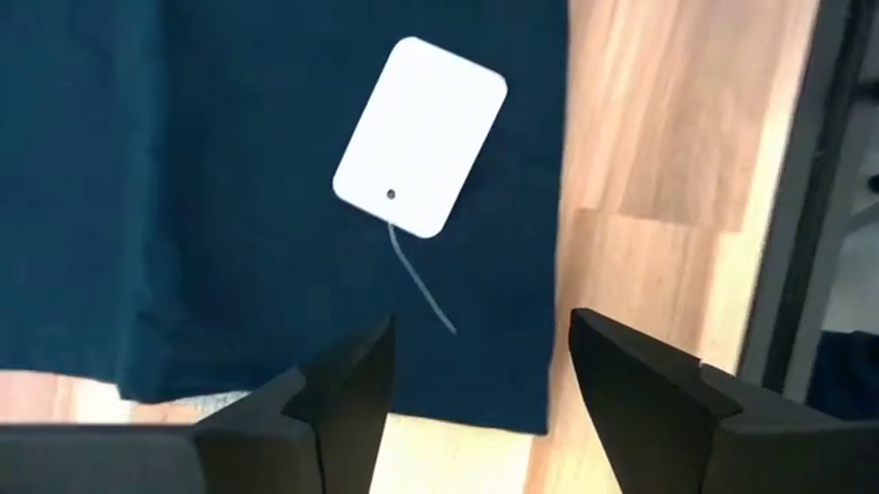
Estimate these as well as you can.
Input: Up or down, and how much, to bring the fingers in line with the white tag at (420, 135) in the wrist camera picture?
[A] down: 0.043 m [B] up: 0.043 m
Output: B
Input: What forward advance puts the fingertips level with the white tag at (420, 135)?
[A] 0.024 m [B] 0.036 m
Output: B
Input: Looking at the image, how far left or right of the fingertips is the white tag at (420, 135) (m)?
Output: Left: 0.017 m
